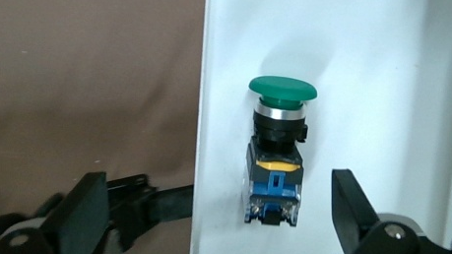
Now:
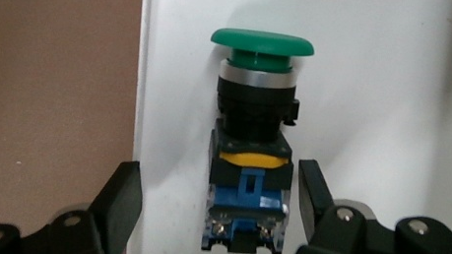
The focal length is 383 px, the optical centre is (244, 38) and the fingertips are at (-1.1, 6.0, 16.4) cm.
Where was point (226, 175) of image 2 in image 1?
[260, 175]
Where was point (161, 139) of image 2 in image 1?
[215, 147]
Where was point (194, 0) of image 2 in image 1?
[236, 54]
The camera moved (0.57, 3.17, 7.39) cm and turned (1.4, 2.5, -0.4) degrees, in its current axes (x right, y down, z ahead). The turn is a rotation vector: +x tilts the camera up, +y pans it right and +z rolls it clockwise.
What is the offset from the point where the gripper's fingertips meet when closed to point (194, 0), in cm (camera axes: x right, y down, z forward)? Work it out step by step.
Same point in image 1: (236, 54)
Lens distortion: small
Without the rotation = (236, 54) rotated by (-1.4, -2.5, 0.4) degrees = (219, 63)
Parallax in y = 63 - 0 = 63 px
Pixels from centre = 63 - 38 = 25 px
Depth = (focal length * move down - pixels from centre * move ahead) / parallax = (383 * 3.17 - 25 * 7.39) / 63 = (1214.11 - 184.75) / 63 = 1029.36 / 63 = 16.3 cm
Right of the camera = (x - centre x) * depth / focal length = (194 - 244) * 16.3 / 383 = -2.1 cm
Down from the camera = (y - centre y) * depth / focal length = (0 - 38) * 16.3 / 383 = -1.6 cm
From the fingertips = (right, down, depth) - fingertips = (-2.1, -1.6, 16.3) - (-1.1, 6.0, 16.4) = (-1.0, -7.6, -0.1) cm
Between the fingers? no
